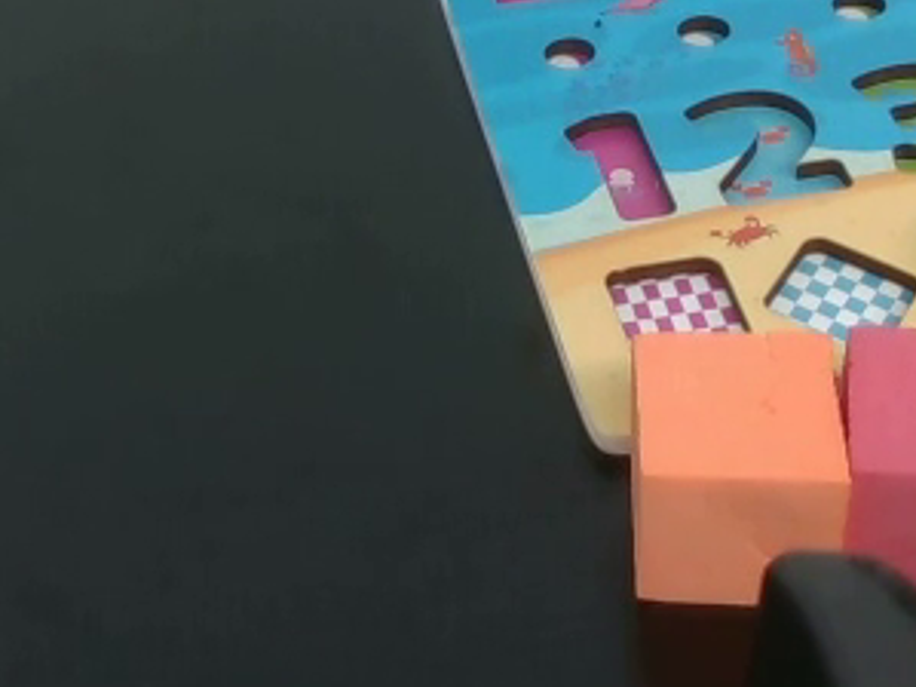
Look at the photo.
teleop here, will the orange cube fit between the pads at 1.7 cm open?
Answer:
no
